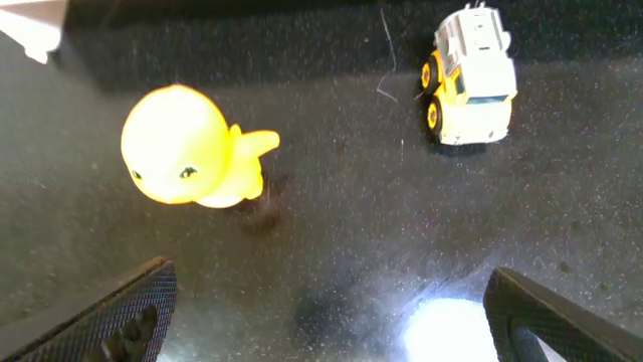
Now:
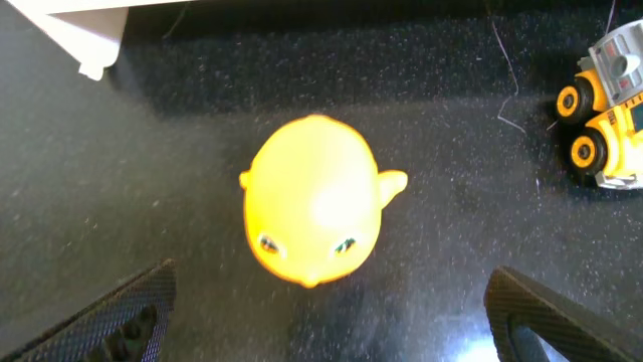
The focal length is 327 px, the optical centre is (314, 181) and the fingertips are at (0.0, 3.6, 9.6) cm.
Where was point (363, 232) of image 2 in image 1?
[201, 164]
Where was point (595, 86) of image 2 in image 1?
[438, 63]
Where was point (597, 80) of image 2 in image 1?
[439, 58]
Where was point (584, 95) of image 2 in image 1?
[433, 69]
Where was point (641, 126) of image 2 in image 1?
[458, 93]
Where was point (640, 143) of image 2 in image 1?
[459, 107]
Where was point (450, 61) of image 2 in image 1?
[343, 43]
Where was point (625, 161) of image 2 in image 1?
[452, 121]
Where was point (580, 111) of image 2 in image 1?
[431, 83]
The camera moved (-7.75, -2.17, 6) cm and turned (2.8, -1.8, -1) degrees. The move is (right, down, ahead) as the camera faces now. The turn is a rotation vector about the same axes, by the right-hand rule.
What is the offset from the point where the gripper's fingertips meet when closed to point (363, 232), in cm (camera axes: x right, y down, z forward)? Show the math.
Match in image 1: (201, 164)
Lens distortion: small
Without the rotation = (201, 164) rotated by (-2.8, 1.8, 1) degrees = (213, 178)
Disparity in x = 213 - 363 = -150 px
Pixels from centre = 213 - 314 = -101 px
Depth = (focal length * move right - pixels from centre * move ahead) / disparity = (327 * (-7.75) - (-101) * 6) / (-150) = (-2534.25 - (-606)) / (-150) = -1928.25 / (-150) = 12.9 cm
Right of the camera = (x - centre x) * depth / focal length = (363 - 314) * 12.9 / 327 = 1.9 cm
Down from the camera = (y - centre y) * depth / focal length = (232 - 181) * 12.9 / 327 = 2.0 cm
Offset = (right, down, depth) - fingertips = (1.9, 2.0, 12.9) - (0.0, 3.6, 9.6) = (1.9, -1.6, 3.3) cm
Between the fingers? no
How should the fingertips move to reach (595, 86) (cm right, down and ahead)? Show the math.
Match in image 1: (438, 63)
Lens distortion: small
Without the rotation = (438, 63) rotated by (-2.8, 1.8, 1) degrees = (450, 82)
Disparity in x = 450 - 595 = -145 px
Pixels from centre = 450 - 314 = 136 px
Depth = (focal length * move right - pixels from centre * move ahead) / disparity = (327 * (-7.75) - 136 * 6) / (-145) = (-2534.25 - 816) / (-145) = -3350.25 / (-145) = 23.1 cm
Right of the camera ≈ 20.1 cm
Down from the camera ≈ -6.8 cm
Offset = (right, down, depth) - fingertips = (20.1, -6.8, 23.1) - (0.0, 3.6, 9.6) = (20.1, -10.4, 13.5) cm
Between the fingers? no
